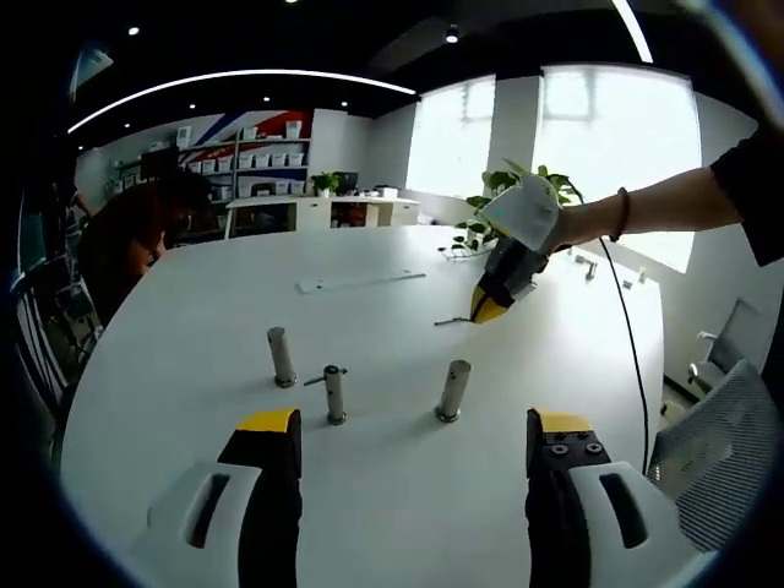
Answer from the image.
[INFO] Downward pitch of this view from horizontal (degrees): 24
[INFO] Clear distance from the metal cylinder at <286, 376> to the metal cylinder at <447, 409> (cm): 14.9
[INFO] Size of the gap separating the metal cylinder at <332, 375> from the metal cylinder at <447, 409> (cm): 8.6
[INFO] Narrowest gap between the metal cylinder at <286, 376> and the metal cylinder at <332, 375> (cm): 6.0
